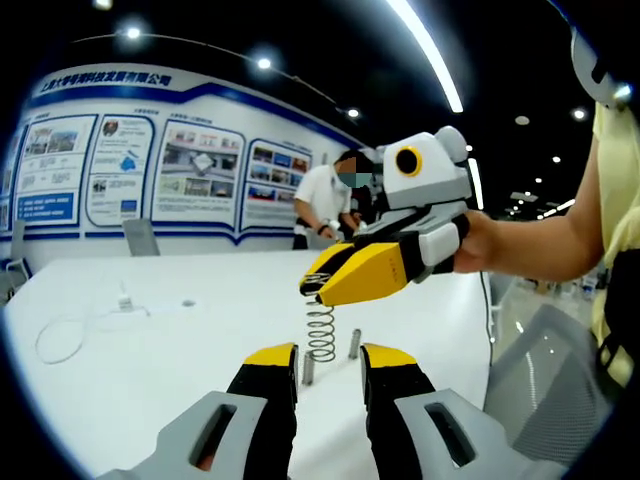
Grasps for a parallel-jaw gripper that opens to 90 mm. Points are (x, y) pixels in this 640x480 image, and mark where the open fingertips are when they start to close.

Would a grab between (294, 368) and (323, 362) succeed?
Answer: Yes

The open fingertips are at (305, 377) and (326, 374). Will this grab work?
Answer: No

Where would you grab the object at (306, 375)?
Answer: [[297, 368], [321, 363]]

